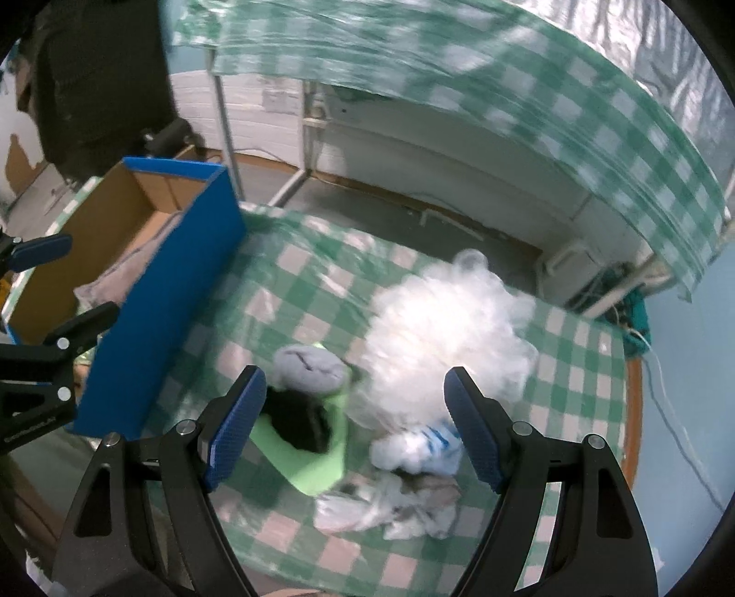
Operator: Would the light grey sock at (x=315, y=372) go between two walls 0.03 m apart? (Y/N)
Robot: N
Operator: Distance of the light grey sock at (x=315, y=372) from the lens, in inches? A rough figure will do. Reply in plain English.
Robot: The distance from the camera to the light grey sock at (x=315, y=372) is 10 in.
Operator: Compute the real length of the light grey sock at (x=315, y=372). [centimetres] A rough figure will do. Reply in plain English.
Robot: The span of the light grey sock at (x=315, y=372) along its longest direction is 7 cm.
